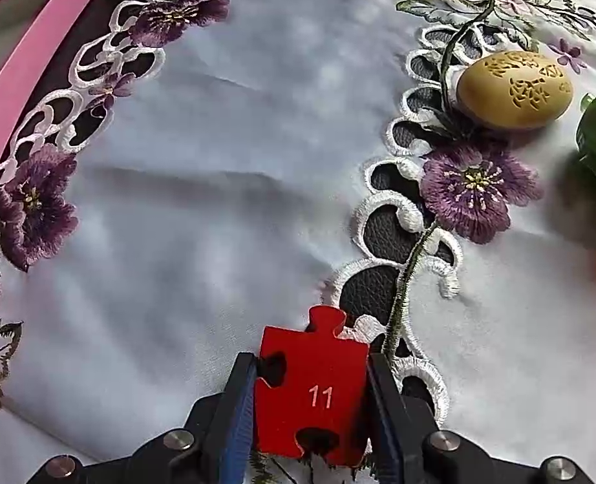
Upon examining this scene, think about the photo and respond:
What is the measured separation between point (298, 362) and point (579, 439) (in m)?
0.111

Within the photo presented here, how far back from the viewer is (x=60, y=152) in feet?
0.518

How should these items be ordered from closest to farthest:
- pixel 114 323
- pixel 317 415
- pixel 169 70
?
pixel 317 415, pixel 114 323, pixel 169 70

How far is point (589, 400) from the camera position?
0.368ft

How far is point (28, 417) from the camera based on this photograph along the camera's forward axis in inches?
4.28

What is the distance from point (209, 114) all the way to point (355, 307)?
10.3cm

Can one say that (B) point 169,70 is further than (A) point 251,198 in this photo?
Yes

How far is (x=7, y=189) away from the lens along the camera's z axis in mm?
149

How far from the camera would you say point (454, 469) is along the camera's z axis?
6.3 centimetres

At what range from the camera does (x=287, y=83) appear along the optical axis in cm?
17.4

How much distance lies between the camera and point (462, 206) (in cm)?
14.7

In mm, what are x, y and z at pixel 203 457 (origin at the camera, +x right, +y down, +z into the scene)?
(-20, 44, 72)

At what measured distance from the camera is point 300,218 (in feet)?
0.474

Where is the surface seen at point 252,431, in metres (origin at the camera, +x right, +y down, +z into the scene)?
(-0.013, 0.053, 0.101)

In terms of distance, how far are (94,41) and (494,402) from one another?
270 mm

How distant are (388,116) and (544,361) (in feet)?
0.394

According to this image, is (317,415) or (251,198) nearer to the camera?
(317,415)

